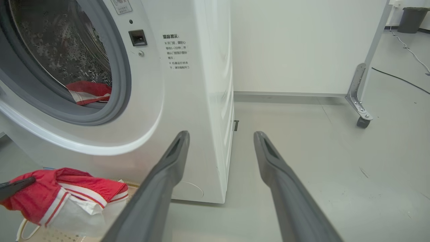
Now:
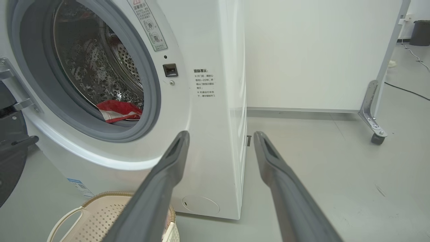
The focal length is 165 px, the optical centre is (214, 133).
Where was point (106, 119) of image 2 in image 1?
[76, 100]
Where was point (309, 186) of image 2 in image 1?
[295, 169]
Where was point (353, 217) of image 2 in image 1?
[337, 199]
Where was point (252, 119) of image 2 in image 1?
[239, 104]
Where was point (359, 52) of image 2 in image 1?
[348, 33]
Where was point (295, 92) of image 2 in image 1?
[283, 75]
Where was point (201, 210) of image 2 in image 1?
[184, 195]
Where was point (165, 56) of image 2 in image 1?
[130, 21]
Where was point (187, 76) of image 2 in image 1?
[157, 44]
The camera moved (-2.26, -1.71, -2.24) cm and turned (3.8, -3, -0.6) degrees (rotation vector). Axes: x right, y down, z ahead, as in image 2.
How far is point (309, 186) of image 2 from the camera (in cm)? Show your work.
In image 1: (295, 169)
Lens distortion: small
Without the rotation = (295, 169) rotated by (-3.8, 3, 0.6) degrees = (307, 183)
Parallax in y = 183 - 186 = -3 px, too small to triangulate
Estimated depth: about 54.6 cm
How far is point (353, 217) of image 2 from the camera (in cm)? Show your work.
In image 1: (337, 199)
Lens distortion: too large to triangulate
Estimated depth: about 44.4 cm
